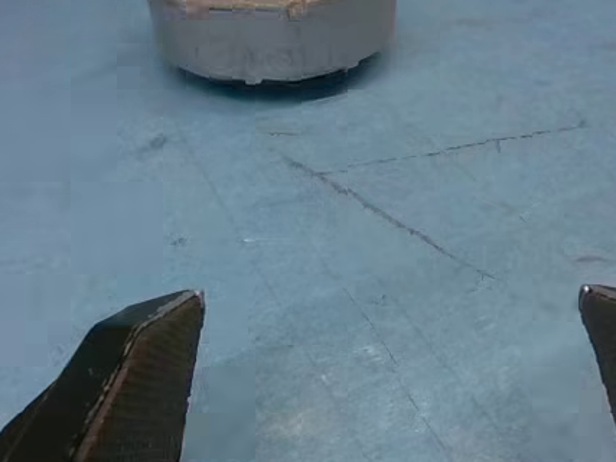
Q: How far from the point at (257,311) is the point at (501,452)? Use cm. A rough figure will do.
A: Around 6 cm.
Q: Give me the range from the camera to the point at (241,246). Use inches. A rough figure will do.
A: Around 6 in.
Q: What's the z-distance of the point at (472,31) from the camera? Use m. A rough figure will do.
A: Around 0.24 m.
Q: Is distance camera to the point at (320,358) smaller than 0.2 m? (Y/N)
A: Y.
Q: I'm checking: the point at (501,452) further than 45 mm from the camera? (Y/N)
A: Y.
